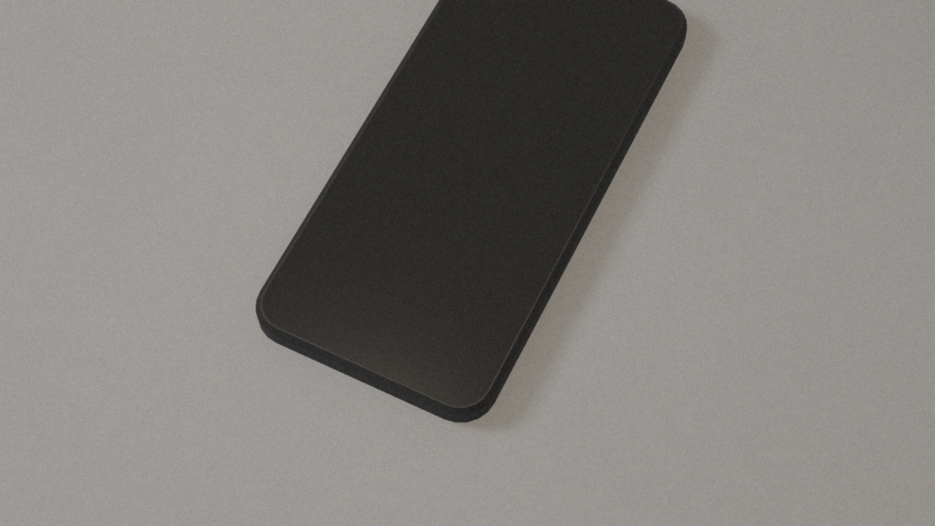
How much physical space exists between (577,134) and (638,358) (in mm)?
68

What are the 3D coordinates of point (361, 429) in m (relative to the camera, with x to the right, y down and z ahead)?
(-0.028, 0.044, 0.452)

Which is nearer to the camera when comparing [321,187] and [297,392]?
[297,392]

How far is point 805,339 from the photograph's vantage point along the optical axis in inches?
18.18

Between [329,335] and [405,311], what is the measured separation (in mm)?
21

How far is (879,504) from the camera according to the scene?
440 millimetres

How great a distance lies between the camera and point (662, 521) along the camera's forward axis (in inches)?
17.27

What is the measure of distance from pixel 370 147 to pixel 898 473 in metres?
0.168

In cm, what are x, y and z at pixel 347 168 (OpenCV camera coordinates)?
(-3.4, -2.6, 48.0)

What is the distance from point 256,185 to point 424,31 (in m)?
0.067

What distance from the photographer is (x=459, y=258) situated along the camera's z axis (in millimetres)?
466

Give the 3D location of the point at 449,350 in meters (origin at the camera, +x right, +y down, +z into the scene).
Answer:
(-0.005, 0.023, 0.453)

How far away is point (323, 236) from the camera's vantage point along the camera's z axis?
0.470 m

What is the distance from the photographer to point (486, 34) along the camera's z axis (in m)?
0.500

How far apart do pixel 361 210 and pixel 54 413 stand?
0.099 metres

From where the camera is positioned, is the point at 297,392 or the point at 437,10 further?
the point at 437,10

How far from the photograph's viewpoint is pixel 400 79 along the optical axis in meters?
0.494

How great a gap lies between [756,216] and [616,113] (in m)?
0.049

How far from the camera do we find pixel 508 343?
0.454m

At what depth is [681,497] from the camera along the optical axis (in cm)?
44.2
